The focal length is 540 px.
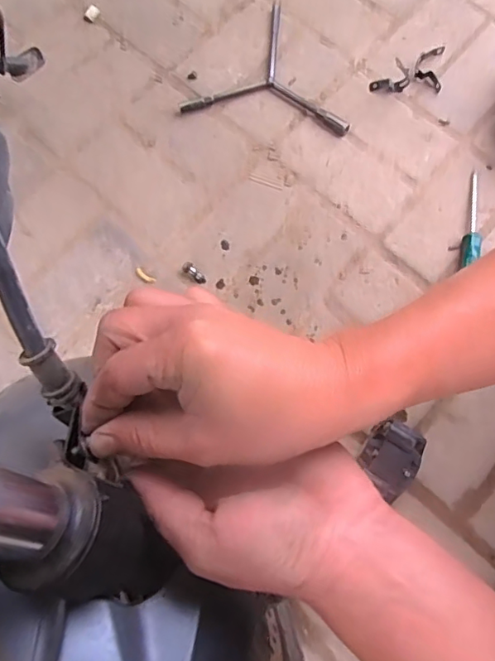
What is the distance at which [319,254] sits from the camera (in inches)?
27.37

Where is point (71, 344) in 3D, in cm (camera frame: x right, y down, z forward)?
(-21.4, 1.5, 70.7)

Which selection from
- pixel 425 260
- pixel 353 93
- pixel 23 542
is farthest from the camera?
pixel 353 93

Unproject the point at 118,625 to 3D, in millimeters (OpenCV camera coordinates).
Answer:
(-58, 139, 269)

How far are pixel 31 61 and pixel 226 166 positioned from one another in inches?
11.17

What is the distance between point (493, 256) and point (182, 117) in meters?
0.599

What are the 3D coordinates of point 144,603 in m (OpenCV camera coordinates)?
(-0.049, 0.134, 0.279)

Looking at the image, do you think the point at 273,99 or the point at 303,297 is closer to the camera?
the point at 303,297

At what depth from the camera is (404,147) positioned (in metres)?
0.714

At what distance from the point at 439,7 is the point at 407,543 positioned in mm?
823

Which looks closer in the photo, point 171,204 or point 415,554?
point 415,554

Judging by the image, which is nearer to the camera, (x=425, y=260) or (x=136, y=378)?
(x=136, y=378)

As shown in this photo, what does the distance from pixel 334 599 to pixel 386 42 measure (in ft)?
2.587

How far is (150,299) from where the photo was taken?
27.9 cm

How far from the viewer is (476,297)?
0.846 feet

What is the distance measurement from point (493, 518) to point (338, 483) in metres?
0.437

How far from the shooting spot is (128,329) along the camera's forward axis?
26.0 cm

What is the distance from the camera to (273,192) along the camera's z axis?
72.6 cm

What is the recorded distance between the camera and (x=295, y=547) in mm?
235

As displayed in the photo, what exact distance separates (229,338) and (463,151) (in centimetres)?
60.8

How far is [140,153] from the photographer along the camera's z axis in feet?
2.503

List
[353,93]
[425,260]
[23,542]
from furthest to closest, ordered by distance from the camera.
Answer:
1. [353,93]
2. [425,260]
3. [23,542]

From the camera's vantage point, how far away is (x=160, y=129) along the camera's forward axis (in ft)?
2.518
